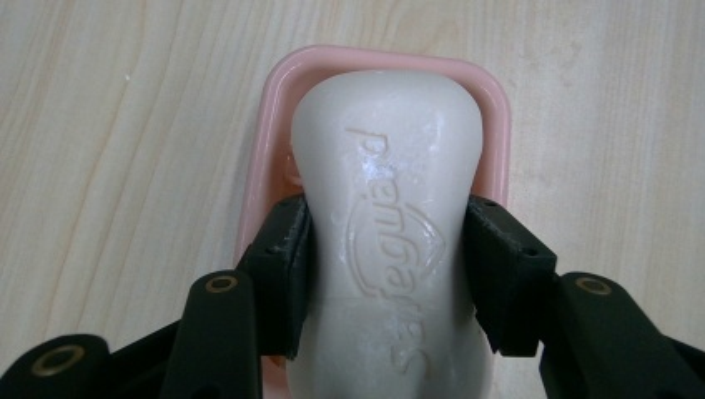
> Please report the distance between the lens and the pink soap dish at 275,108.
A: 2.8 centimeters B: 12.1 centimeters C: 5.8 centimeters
B
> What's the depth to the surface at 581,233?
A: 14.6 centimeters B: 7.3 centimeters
A
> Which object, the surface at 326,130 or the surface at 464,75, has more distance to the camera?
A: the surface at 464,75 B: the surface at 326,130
A
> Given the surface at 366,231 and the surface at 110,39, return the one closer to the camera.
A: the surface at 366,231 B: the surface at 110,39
A
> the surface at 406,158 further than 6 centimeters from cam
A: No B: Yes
B
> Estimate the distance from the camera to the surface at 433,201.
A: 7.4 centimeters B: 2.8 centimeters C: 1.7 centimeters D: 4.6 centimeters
A
